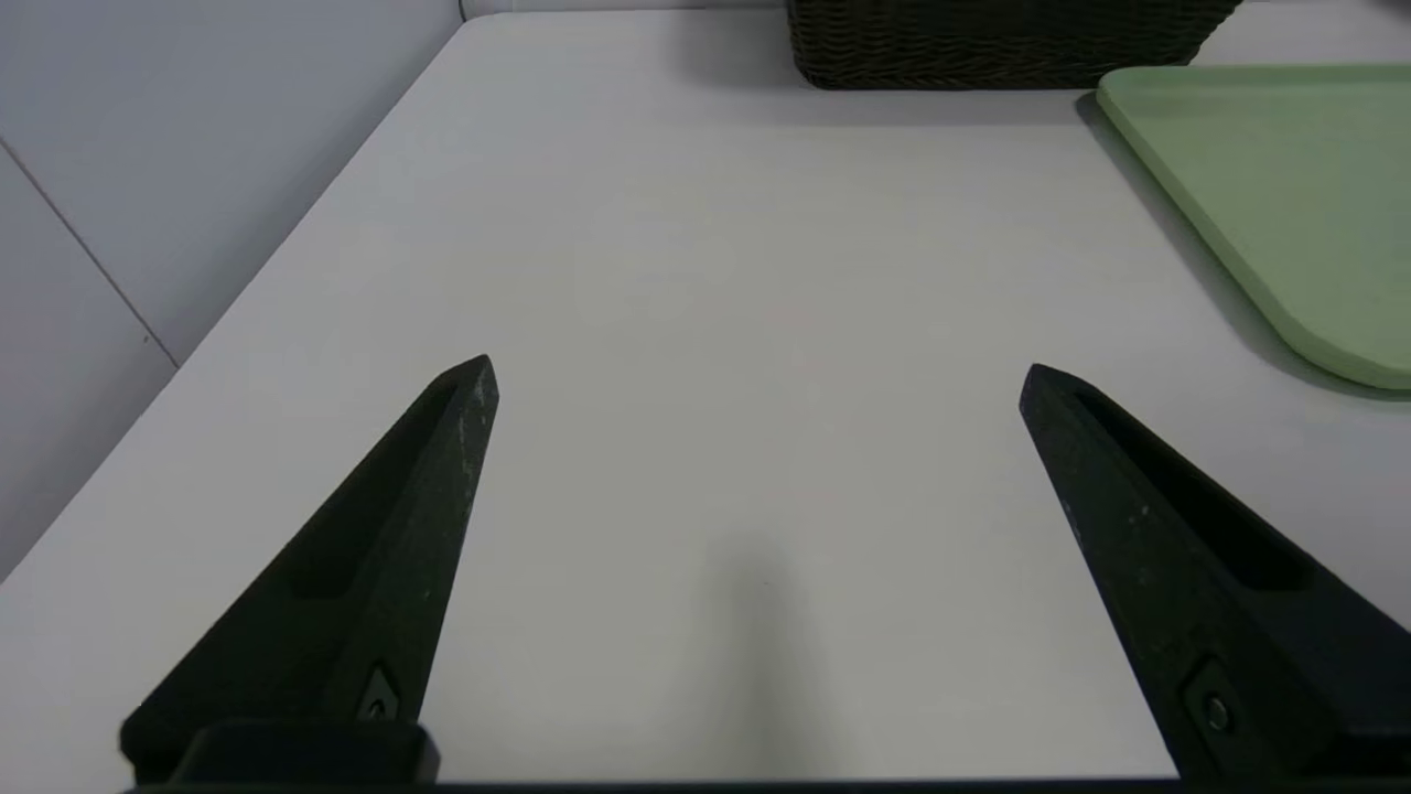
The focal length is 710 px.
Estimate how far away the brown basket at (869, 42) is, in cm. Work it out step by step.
Actual size ≈ 23.6 cm
Edge pixels: (793, 44), (1199, 44)
Size in pixels = 1199 - 793 = 406 px
Depth = focal length × actual size / size in pixels = 710 × 23.6 / 406 = 41.3 cm
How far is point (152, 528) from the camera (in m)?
0.225
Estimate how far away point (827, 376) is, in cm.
26.2
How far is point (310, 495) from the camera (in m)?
0.232
